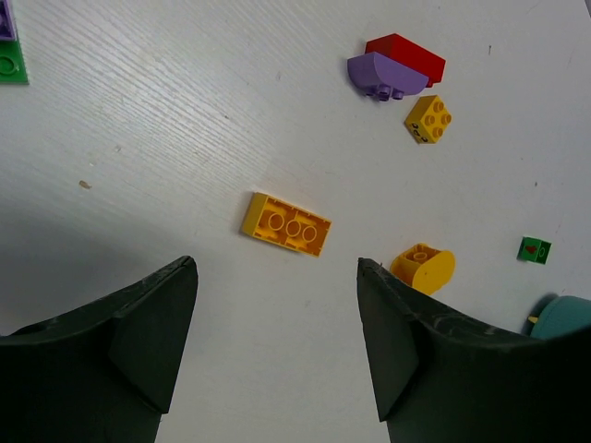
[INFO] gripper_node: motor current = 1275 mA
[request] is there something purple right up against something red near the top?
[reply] Yes, they're touching
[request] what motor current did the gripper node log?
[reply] 1275 mA
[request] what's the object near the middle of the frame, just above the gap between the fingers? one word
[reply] Brick
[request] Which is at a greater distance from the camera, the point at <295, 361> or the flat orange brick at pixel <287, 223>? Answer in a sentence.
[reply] In this photo, of the point at <295, 361> and the flat orange brick at pixel <287, 223>, the more distant one is the point at <295, 361>.
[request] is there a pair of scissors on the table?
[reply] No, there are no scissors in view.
